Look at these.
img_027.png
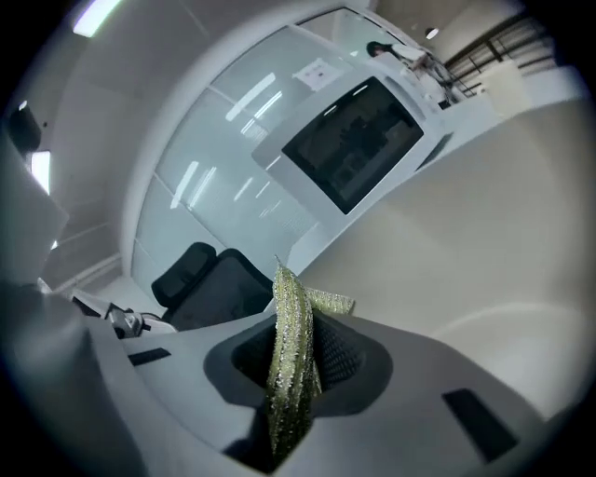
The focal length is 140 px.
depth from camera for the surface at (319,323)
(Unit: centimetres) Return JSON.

{"estimate_cm": 8.3}

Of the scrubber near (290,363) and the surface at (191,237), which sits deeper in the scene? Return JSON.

{"estimate": "surface at (191,237)"}

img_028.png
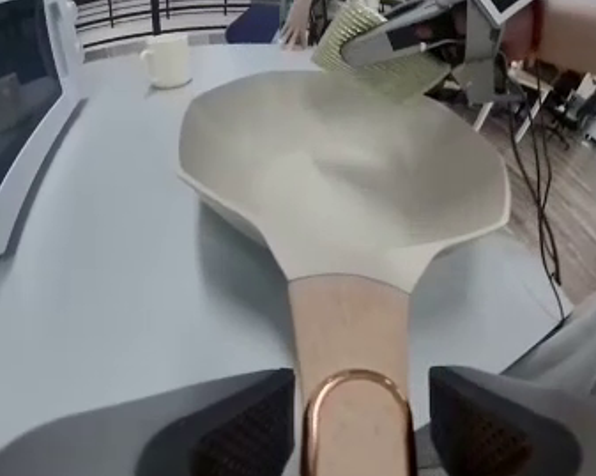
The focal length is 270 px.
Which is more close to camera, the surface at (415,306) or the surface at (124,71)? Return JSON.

{"estimate": "surface at (415,306)"}

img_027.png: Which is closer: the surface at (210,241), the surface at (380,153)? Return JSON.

{"estimate": "surface at (380,153)"}

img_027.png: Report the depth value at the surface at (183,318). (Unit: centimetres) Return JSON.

{"estimate_cm": 44.5}

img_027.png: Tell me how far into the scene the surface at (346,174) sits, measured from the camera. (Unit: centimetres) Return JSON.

{"estimate_cm": 22.9}

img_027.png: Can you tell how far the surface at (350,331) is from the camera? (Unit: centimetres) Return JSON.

{"estimate_cm": 6.5}

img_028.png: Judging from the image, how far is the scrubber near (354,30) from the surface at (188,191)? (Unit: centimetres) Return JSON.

{"estimate_cm": 22.8}

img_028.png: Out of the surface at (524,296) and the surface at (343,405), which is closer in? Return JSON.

{"estimate": "surface at (343,405)"}

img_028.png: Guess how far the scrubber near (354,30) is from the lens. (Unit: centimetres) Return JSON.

{"estimate_cm": 20.7}

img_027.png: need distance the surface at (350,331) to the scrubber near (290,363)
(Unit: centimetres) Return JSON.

{"estimate_cm": 3.6}

